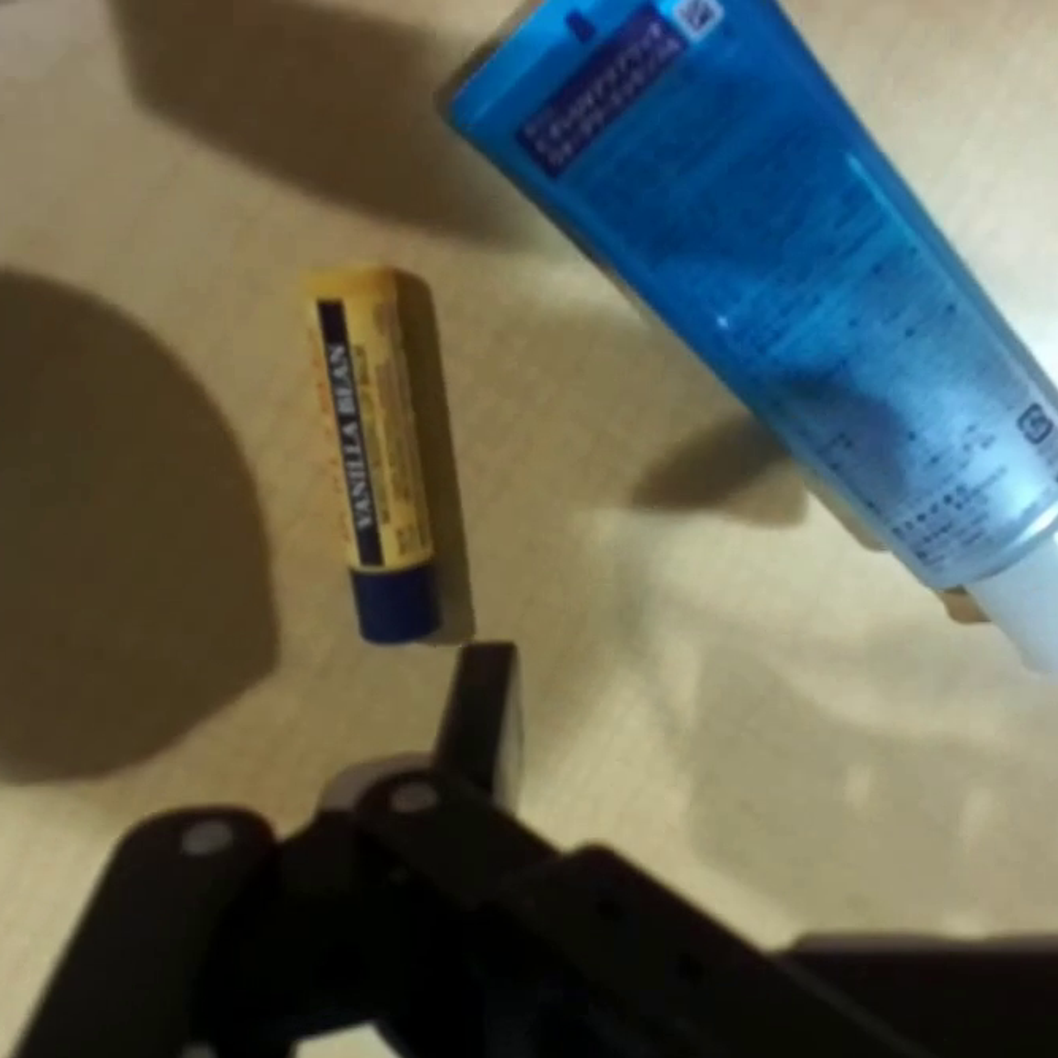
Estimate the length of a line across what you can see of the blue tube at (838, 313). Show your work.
True size ≈ 4.3 cm
Endpoints: (748, 407), (930, 219)
Apparent size = √((930 − 748)² + (407 − 219)²) = 262 px
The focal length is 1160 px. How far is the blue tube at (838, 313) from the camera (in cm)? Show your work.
Distance from the camera = focal length × true size / apparent size = 1160 × 4.3 / 262 = 19.0 cm
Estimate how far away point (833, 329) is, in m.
0.20
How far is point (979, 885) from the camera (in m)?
0.26
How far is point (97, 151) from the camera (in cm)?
19.7
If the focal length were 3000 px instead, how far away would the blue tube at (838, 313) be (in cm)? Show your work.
Distance from the camera = focal length × true size / apparent size = 3000 × 4.3 / 262 = 49.2 cm
